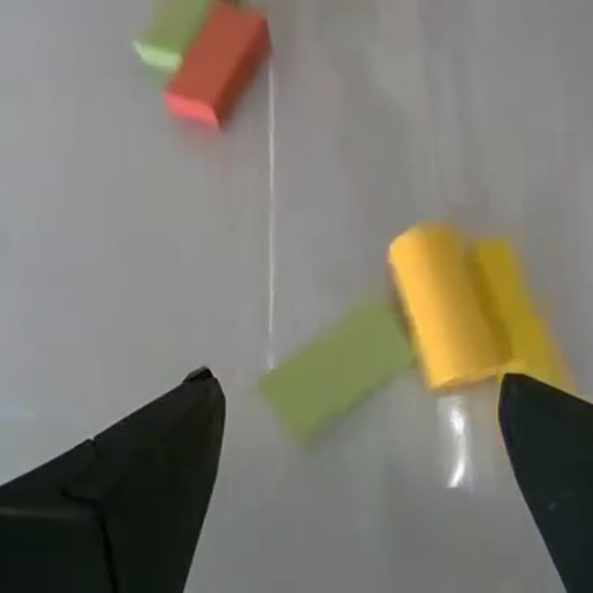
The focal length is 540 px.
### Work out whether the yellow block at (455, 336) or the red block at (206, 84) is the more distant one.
The red block

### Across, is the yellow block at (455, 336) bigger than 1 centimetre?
Yes

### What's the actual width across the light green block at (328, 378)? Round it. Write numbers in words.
Three centimetres

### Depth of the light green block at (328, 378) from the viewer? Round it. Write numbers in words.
Twenty-two centimetres

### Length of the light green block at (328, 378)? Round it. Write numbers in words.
Six centimetres

